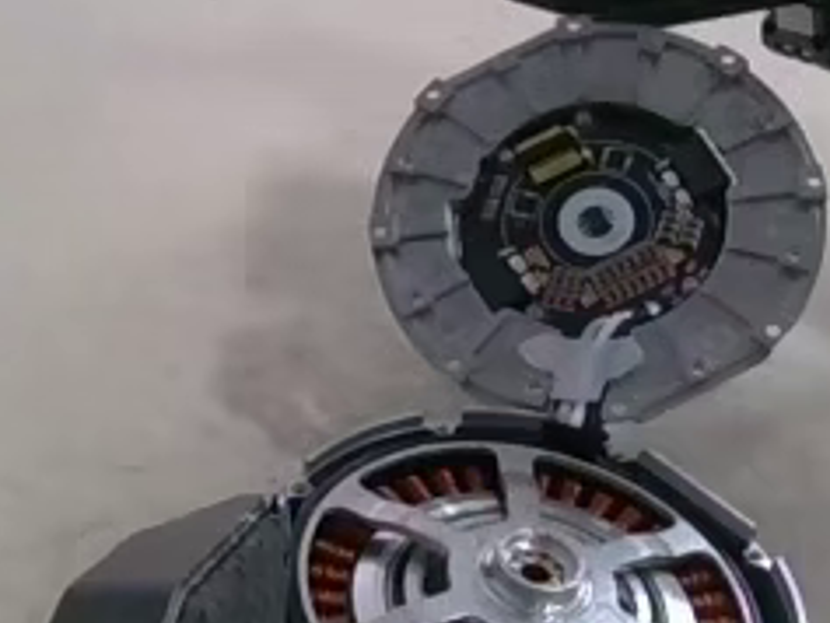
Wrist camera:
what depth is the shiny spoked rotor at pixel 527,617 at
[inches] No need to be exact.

8

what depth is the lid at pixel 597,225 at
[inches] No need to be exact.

10

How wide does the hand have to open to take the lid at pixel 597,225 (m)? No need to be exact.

0.08

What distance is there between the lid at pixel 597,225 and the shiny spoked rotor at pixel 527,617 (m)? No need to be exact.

0.09

